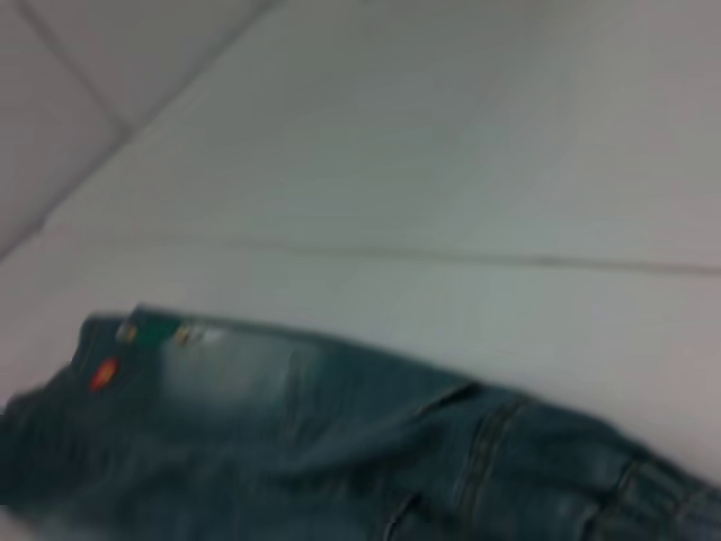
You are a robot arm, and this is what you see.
Q1. From where this photo was taken, how far away is the basketball located at <105, 373>, in cm? Just the number.
A1. 55.2

Q2. Which is closer: pixel <156, 434>, pixel <696, 365>?
A2. pixel <696, 365>

Q3. How far does the camera sit from pixel <61, 186>, in cm? Just the number.
A3. 90.7

Q4. I'm checking: pixel <177, 89> further than 80 cm from the camera?
A4. yes

Q5. How do pixel <345, 37> and pixel <274, 198> compare, which is closer to the camera?
A5. pixel <274, 198>

